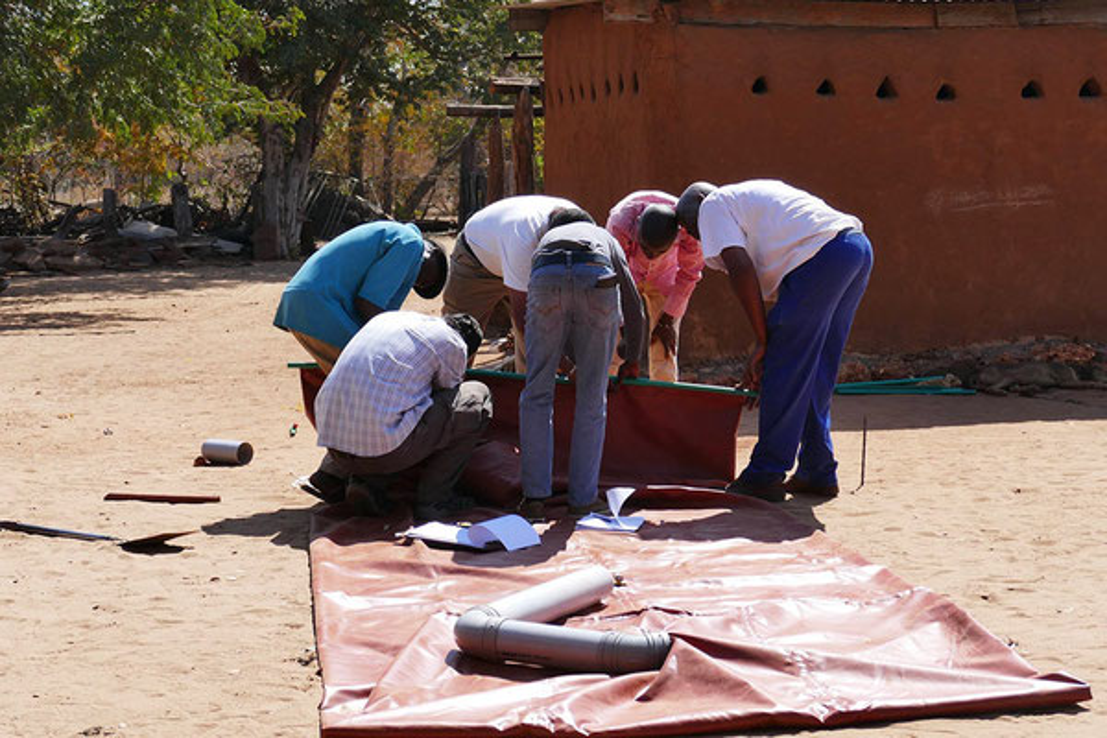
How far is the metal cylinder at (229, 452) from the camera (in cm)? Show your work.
Edges: (200, 451), (253, 454)
Actual span ≈ 28.6 cm
Apparent span = √((253 - 200)² + (454 - 451)²) = 53 px
Focal length ≈ 1470 px
Depth = focal length × actual span / apparent span = 1470 × 28.6 / 53 = 793.2 cm
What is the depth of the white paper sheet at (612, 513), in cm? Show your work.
Edges: (578, 519), (644, 523)
Actual span ≈ 27.9 cm
Apparent span = √((644 - 578)² + (523 - 519)²) = 66 px
Depth = focal length × actual span / apparent span = 1470 × 27.9 / 66 = 621.4 cm
